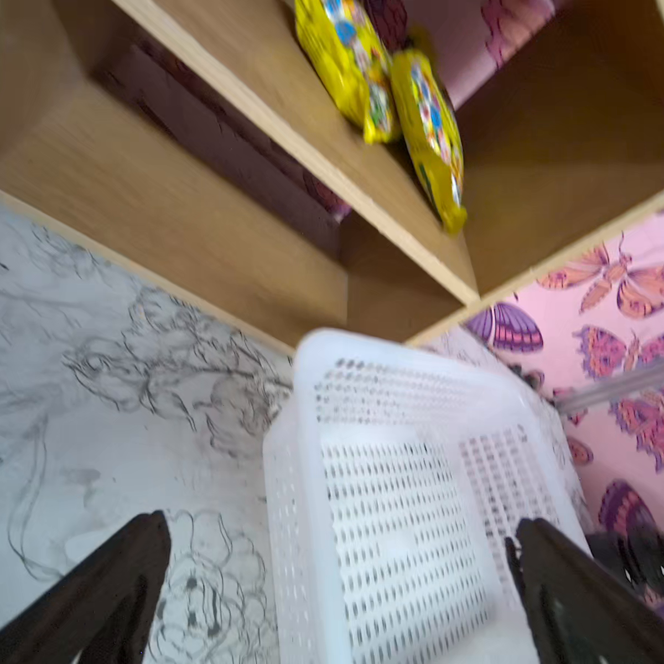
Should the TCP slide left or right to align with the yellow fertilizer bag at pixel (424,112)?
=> I'd say right.
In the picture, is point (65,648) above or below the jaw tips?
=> Point (65,648) appears below the jaw tips in the picture.
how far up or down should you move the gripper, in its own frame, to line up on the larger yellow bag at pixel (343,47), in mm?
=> For the arm to point straight at the larger yellow bag at pixel (343,47), its up/down shift in the gripper's frame is 129 millimetres up.
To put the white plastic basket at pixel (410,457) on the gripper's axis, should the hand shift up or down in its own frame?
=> In the gripper's frame, pointing straight at the white plastic basket at pixel (410,457) requires the gripper to move down.
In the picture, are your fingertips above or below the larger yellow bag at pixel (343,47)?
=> The fingertips appear below the larger yellow bag at pixel (343,47) in the picture.
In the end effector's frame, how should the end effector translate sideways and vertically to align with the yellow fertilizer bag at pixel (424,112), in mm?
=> Go 52 millimetres to the right and 95 millimetres up.
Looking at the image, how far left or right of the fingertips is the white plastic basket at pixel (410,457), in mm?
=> From here, 72 millimetres to the right.
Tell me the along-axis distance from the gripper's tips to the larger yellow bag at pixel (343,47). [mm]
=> 221 millimetres along the approach axis.
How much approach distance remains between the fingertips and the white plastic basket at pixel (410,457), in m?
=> I'd say 0.238 metres.
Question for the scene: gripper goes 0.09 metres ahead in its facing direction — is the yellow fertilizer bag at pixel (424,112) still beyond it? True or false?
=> true
